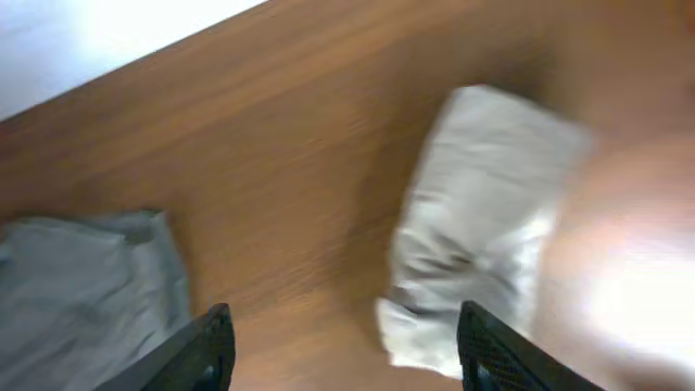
### please estimate depth for pixel (335, 29)
Pixel (335, 29) sits about 49.1 cm away.

### Pixel (127, 376) or pixel (611, 28), farther from camera?
Pixel (611, 28).

### Give me the range from the camera to pixel (301, 115).
About 48.4 cm.

### So how far away from us is pixel (297, 274) in this picture?
45.9 cm or so.

### Where along the depth axis is pixel (395, 125), counting from the camera?
Depth: 46.3 cm.

